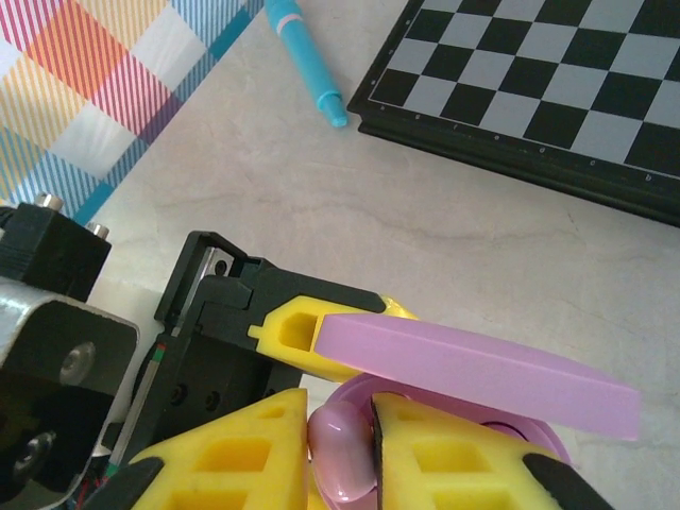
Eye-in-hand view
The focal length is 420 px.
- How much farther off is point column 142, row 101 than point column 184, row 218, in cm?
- 8.7 cm
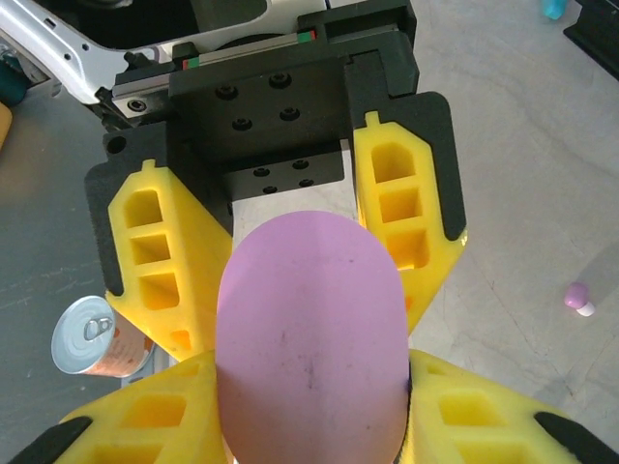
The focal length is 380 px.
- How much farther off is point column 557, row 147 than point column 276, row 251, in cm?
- 28.8 cm
